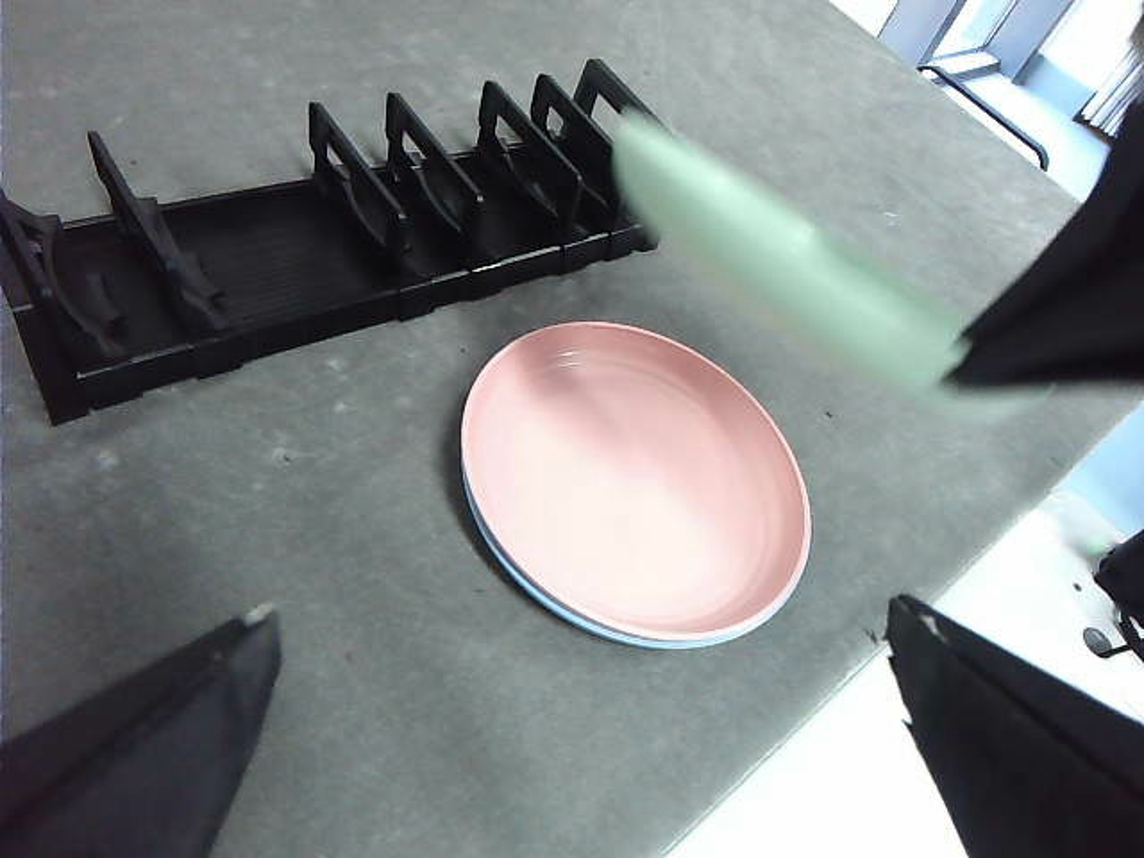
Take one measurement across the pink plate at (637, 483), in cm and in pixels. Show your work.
Actual size ≈ 20.1 cm
Opposite edges: (502, 349), (769, 616)
Size in the image = sqrt((769 - 502)^2 + (616 - 349)^2) = 378 px
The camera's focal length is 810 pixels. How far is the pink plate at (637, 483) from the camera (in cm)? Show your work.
Distance from the camera = focal length * actual size / size in the image = 810 * 20.1 / 378 = 43.1 cm
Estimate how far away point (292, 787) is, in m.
0.33
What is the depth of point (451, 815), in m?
0.34
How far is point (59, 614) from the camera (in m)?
0.34
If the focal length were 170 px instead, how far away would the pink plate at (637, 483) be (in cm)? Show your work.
Distance from the camera = focal length * actual size / size in the image = 170 * 20.1 / 378 = 9.0 cm
